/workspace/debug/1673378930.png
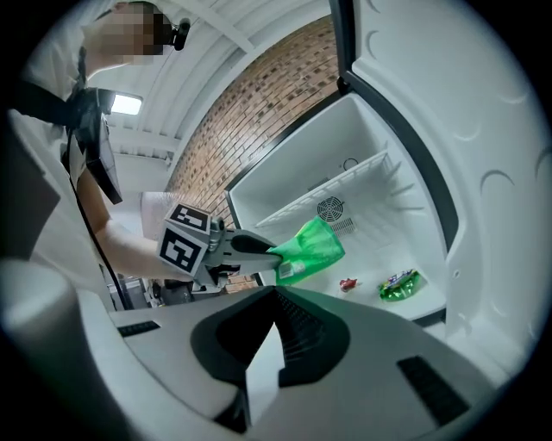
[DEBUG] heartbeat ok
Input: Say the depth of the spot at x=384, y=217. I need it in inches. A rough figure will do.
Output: It's 12 inches away.
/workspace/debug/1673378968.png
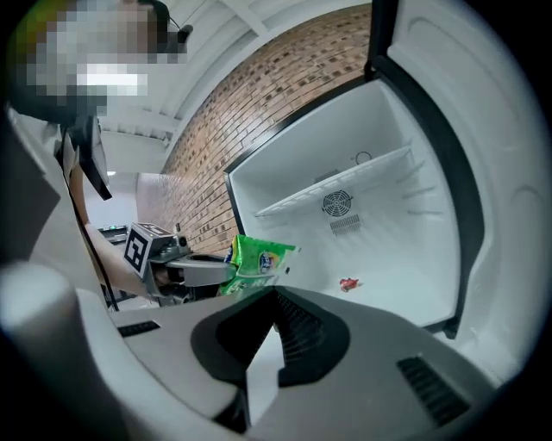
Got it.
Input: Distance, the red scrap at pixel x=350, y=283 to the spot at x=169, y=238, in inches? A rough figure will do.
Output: Roughly 17 inches in a straight line.
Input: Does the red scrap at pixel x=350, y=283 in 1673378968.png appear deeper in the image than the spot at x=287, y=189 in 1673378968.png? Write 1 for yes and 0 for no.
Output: 0
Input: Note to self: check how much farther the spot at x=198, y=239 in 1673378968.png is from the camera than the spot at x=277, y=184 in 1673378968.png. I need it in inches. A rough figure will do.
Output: Approximately 26 inches.
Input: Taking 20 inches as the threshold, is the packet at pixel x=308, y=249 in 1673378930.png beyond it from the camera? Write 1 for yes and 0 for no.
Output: 0
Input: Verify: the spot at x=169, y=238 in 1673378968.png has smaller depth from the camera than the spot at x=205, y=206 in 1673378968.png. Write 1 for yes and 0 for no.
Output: 1
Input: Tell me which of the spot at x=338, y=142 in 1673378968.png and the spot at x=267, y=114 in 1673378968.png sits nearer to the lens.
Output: That's the spot at x=338, y=142 in 1673378968.png.
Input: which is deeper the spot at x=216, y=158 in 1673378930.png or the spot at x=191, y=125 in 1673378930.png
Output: The spot at x=191, y=125 in 1673378930.png is further away.
